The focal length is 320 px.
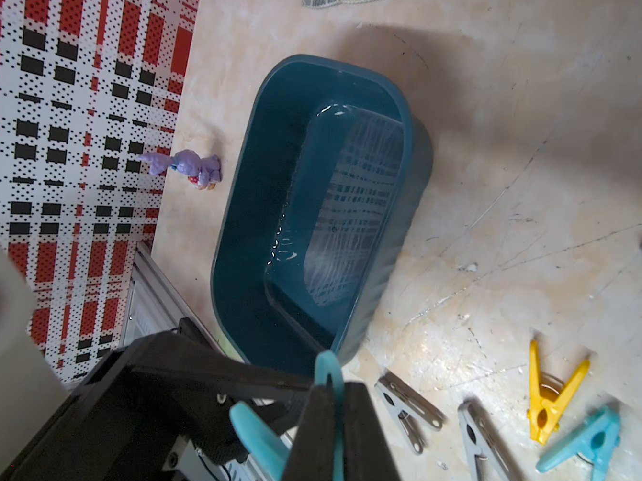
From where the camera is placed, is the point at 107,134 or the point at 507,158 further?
the point at 107,134

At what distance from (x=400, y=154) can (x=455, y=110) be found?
4.9 centimetres

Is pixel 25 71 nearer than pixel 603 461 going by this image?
No

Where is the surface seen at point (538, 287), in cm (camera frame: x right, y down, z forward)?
(13.9, 2.7, 20.1)

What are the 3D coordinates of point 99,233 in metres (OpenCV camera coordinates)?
(-0.379, -0.012, 0.567)

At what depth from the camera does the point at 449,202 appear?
23.5 cm

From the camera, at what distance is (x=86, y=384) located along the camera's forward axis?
0.449ft

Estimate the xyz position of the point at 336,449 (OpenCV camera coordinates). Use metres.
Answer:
(0.004, 0.045, 0.076)

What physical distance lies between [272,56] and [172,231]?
1.015ft

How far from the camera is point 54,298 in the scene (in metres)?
0.561

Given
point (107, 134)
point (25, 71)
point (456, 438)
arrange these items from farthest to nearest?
point (107, 134), point (25, 71), point (456, 438)

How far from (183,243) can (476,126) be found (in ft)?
1.440

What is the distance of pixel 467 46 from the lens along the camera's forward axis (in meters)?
0.224

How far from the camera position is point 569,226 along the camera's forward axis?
18.9 cm

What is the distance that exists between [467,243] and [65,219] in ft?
1.932

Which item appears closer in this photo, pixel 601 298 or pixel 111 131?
pixel 601 298

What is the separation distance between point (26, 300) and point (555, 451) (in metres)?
0.270

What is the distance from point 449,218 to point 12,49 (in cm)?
55.4

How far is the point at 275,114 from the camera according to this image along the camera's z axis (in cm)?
29.3

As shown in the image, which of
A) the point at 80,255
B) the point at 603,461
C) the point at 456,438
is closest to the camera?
the point at 603,461

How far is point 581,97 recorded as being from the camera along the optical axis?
0.182 metres

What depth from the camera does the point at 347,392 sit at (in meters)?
0.090

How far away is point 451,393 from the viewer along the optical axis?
239 millimetres
